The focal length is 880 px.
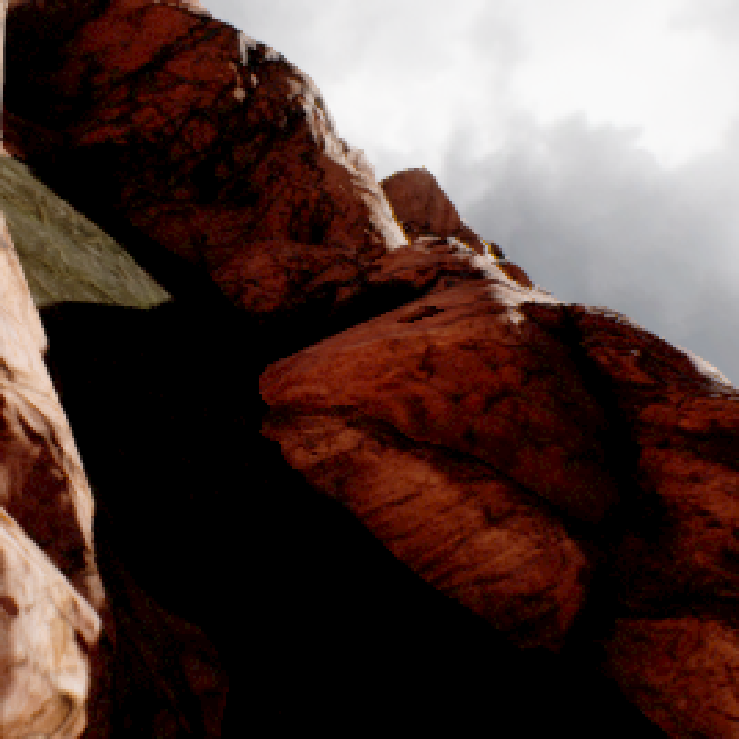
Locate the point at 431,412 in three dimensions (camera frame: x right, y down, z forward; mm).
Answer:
(1194, 844, 20300)

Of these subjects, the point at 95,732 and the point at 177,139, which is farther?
the point at 177,139

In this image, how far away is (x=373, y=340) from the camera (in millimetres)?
22241

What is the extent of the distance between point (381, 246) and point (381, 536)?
16855 mm

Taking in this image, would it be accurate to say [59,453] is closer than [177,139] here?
Yes

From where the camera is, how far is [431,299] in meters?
25.1

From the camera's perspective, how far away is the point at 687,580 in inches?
784

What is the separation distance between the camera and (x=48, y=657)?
8.70m

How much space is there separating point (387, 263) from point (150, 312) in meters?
9.18

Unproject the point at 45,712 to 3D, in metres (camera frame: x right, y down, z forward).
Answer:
(-3.16, 3.28, 8.37)

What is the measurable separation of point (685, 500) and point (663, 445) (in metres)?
1.22

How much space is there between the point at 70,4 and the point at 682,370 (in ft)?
90.1

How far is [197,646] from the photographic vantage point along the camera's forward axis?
13.8 m

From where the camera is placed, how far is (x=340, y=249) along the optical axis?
109 ft

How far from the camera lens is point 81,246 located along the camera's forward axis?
2351 cm

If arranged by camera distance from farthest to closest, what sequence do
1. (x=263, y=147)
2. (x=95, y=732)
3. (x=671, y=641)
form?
(x=263, y=147) > (x=671, y=641) > (x=95, y=732)

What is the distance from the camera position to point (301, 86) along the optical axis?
124ft

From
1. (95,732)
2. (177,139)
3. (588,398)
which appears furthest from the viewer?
(177,139)

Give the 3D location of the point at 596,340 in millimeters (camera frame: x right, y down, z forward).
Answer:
(5131, -821, 22278)

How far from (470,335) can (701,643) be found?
7.46 meters

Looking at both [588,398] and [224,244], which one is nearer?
[588,398]

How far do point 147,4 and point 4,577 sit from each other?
1347 inches

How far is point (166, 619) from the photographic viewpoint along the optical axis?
45.6ft
